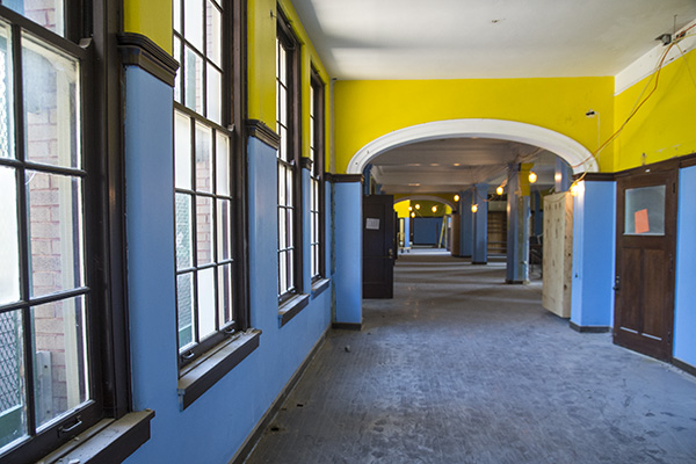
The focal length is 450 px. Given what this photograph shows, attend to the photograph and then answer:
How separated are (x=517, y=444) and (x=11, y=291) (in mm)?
3051

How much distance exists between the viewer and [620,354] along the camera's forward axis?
5207 mm

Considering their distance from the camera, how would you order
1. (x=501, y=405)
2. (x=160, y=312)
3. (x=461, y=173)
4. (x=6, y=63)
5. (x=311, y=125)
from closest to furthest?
1. (x=6, y=63)
2. (x=160, y=312)
3. (x=501, y=405)
4. (x=311, y=125)
5. (x=461, y=173)

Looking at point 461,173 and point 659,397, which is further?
point 461,173

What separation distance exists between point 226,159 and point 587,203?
5.18m

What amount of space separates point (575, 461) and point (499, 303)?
588cm

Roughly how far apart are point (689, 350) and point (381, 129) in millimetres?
4328

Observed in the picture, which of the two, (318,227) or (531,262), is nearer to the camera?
(318,227)

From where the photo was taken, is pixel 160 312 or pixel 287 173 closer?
pixel 160 312

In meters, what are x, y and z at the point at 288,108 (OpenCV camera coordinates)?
(-0.60, -1.25, 4.51)

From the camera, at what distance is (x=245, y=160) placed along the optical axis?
2.91 meters

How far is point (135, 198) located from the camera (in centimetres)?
166

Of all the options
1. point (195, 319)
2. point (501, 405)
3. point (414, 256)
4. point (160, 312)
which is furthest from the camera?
point (414, 256)

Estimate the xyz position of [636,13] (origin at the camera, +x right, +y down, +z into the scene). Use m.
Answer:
(2.71, -2.05, 4.19)

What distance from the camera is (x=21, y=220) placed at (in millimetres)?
1271

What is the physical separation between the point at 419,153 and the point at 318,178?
21.2ft

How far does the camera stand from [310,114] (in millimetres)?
5234

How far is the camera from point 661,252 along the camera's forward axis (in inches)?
191

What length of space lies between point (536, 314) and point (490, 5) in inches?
205

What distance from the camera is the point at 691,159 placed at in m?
4.38

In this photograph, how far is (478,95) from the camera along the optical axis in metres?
6.10

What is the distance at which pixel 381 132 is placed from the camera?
624 centimetres

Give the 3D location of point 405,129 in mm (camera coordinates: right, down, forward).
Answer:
(796, -1422, 6176)
